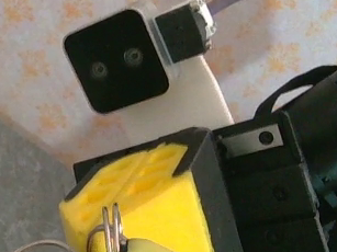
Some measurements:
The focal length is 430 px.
What's the depth to point (189, 171)? Round it. Use a full sentence. -> The distance from the camera to point (189, 171) comes out to 13 cm.
Which of these two is further from the camera: point (258, 61), point (150, 248)? Use a full sentence. -> Comparing point (150, 248) and point (258, 61), the more distant object is point (258, 61).
Does point (24, 108) appear deeper in the image than point (285, 221)? -> yes
From the camera, how far is point (202, 205)? Round it. Use a full sentence. -> The depth of point (202, 205) is 13 cm.
How far does point (15, 132) lie from the point of view of this shot? Round it. Use a full sentence. -> The estimated depth of point (15, 132) from the camera is 67 cm.
How much is the distance from point (202, 205) to point (285, 221)? Round it. Use a full sentence. -> distance from point (202, 205) to point (285, 221) is roughly 6 cm
